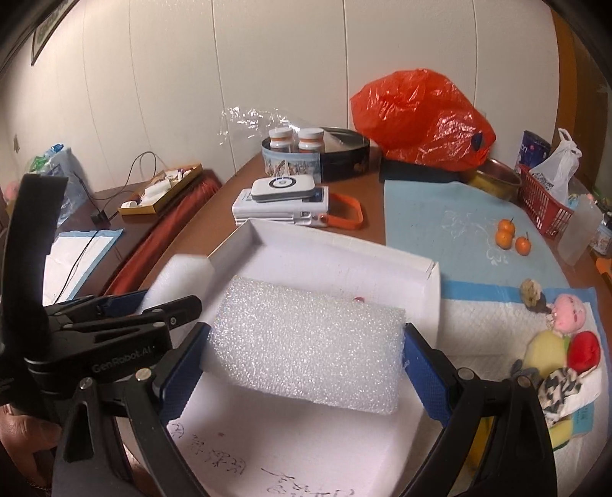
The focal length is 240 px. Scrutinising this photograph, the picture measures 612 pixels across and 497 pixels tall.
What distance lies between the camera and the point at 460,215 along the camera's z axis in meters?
0.373

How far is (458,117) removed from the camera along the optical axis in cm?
33.2

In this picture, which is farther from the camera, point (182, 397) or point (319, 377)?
point (319, 377)

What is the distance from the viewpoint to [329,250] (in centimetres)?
29.3

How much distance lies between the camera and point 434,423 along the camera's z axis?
0.148 metres

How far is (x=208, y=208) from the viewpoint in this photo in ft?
1.386

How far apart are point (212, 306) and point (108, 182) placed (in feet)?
4.084

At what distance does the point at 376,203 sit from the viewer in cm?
40.4

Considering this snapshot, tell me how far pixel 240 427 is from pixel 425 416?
0.540 feet

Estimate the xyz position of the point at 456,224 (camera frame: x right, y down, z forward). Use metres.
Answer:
(0.268, -0.058, 0.351)

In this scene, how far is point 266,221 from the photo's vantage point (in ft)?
1.023

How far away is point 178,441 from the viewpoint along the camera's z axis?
0.143m

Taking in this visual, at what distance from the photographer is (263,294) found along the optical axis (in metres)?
0.117

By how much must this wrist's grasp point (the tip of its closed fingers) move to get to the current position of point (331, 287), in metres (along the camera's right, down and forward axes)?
(0.030, -0.002, 0.142)

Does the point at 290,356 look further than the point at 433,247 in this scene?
No

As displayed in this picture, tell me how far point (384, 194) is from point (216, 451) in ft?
1.509

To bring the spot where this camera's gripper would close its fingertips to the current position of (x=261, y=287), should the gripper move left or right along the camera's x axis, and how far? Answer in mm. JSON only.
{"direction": "left", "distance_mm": 23}

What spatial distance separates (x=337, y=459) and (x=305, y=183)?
13.65 inches

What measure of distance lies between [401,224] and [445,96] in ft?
0.969

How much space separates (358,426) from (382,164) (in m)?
0.449

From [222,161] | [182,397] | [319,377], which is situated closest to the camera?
[182,397]

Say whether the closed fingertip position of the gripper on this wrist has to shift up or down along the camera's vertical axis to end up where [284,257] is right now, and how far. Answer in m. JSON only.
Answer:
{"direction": "up", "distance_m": 0.037}

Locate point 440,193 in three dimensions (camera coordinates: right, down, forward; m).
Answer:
(0.272, -0.130, 0.403)

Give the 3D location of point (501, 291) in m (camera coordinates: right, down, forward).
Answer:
(0.276, 0.046, 0.241)

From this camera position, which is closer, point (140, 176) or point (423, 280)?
point (423, 280)

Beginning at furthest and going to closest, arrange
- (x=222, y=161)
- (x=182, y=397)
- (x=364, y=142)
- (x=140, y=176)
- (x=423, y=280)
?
(x=140, y=176) → (x=222, y=161) → (x=364, y=142) → (x=423, y=280) → (x=182, y=397)

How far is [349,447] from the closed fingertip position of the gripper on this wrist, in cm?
12.5
